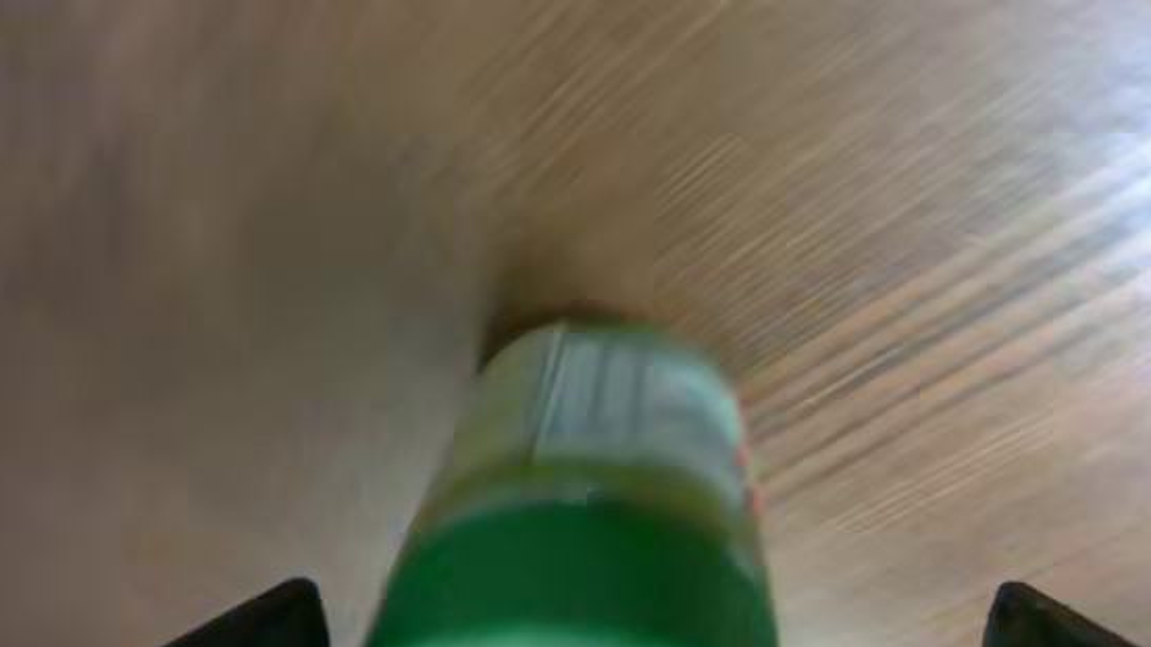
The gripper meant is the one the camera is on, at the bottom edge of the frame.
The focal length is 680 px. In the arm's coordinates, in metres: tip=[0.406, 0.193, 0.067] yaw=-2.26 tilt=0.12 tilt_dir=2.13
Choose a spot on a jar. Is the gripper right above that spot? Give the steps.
Jar: pixel (594, 562)
Going straight down, the gripper lands at: (646, 620)
Gap right in the image ≈ -0.008 m
Gap up in the image ≈ 0.009 m
Image right, in the arm's axes = (cos(yaw), sin(yaw)) = (cos(-2.26), sin(-2.26)) = (-0.636, -0.772)
Image up, in the arm's axes = (-sin(yaw), cos(yaw)) = (0.772, -0.636)
Move = gap right × image right + gap up × image up = -0.008 × (-0.636, -0.772) + 0.009 × (0.772, -0.636) = (0.012, 0.000) m
Goal = tip + move = (0.406, 0.193) + (0.012, 0.000) = (0.418, 0.193) m
Distance to move = √(0.012² + 0.000²) = 0.012 m
Lined up (within 0.02 m)? 0.012 < 0.02, so yes
